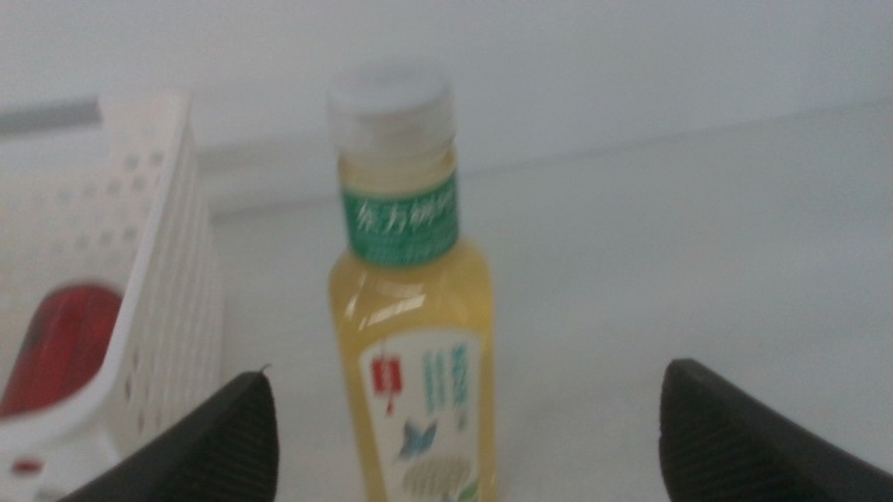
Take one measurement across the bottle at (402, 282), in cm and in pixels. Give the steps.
Physical size ≈ 5.9 cm
Endpoints: (329, 285), (488, 280)
Size in the image = √((488 − 329)² + (285 − 280)²) = 159 px
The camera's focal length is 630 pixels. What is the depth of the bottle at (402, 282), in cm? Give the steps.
Distance = focal length × physical size / size in the image = 630 × 5.9 / 159 = 23.4 cm
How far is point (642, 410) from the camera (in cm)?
35.2
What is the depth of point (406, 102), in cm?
18.6
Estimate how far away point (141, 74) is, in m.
0.467
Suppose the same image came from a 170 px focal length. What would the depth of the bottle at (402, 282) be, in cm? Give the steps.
Distance = focal length × physical size / size in the image = 170 × 5.9 / 159 = 6.3 cm
